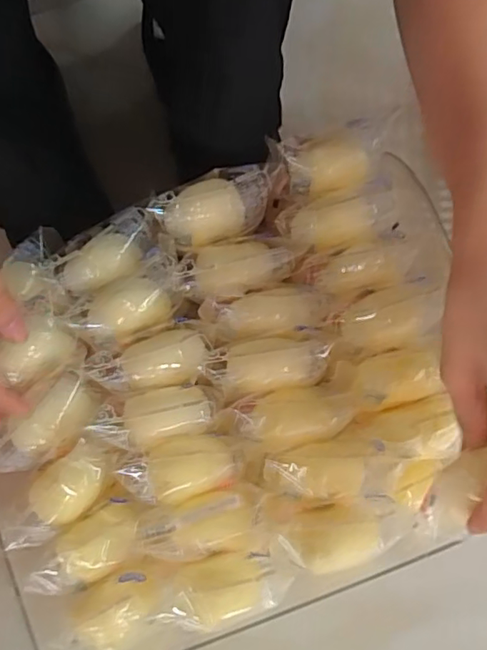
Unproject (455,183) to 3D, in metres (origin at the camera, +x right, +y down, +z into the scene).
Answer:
(0.102, -0.068, 0.271)

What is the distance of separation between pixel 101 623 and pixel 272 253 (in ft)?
0.854

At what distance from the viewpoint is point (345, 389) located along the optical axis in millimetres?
362

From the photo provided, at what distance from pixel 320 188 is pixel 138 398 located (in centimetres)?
19.2

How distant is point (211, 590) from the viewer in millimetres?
323

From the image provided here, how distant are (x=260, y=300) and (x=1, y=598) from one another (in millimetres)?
364

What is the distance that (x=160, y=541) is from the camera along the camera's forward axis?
1.083ft

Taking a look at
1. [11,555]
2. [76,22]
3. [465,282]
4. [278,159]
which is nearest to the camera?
[465,282]

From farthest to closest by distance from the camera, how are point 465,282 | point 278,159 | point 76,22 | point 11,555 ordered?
point 76,22
point 278,159
point 11,555
point 465,282

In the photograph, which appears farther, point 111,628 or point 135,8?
point 135,8

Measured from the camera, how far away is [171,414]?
342 mm

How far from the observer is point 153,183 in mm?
537

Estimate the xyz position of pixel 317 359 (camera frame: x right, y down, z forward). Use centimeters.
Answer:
(4.7, 2.2, 35.0)

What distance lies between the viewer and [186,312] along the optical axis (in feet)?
1.241

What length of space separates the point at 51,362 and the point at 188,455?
0.116m

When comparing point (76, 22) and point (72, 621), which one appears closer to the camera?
point (72, 621)

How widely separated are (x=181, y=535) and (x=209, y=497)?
2.9 cm

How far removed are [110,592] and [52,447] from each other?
0.099 meters

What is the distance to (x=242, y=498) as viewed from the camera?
1.106ft

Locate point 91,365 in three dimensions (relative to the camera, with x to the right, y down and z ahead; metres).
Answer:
(-0.096, 0.026, 0.342)

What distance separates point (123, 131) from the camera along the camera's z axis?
0.561 meters

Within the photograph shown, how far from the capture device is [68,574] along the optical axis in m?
0.341
